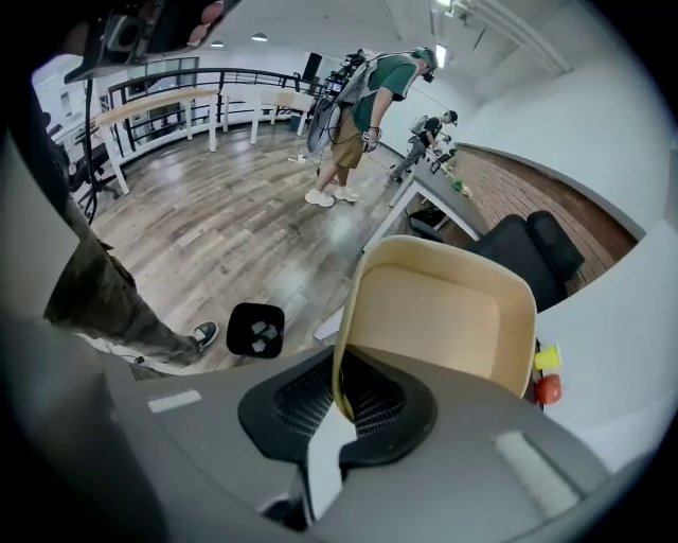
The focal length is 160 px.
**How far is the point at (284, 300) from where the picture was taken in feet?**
3.1 ft.

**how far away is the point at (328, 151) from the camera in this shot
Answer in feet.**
8.4 ft.

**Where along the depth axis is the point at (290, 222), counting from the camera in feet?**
4.3 ft.

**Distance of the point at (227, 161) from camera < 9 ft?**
Yes.

